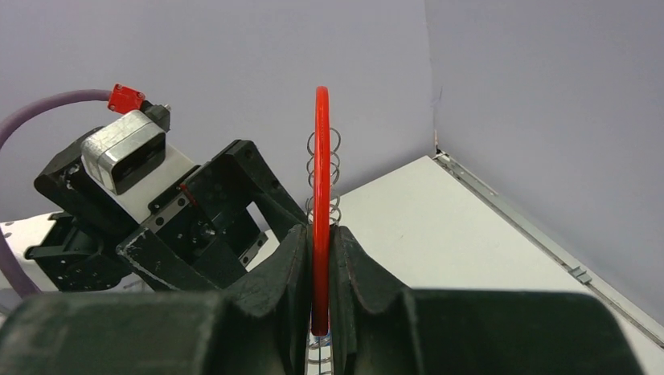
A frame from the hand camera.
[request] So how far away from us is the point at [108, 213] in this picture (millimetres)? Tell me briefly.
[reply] The point at [108, 213] appears at a camera distance of 242 mm.
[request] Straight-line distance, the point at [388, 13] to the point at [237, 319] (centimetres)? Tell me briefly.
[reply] The real-world distance between the point at [388, 13] and the point at [237, 319] is approximately 73.0 cm.
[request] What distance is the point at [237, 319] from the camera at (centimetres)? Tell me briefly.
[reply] Along the camera's viewing axis, the point at [237, 319] is 4.2 cm out.
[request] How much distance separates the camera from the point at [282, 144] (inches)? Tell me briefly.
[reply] The point at [282, 144] appears at a camera distance of 29.4 in.
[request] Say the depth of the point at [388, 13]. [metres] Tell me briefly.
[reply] The point at [388, 13] has a depth from the camera of 0.671 m.
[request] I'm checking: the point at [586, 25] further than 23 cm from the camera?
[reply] yes
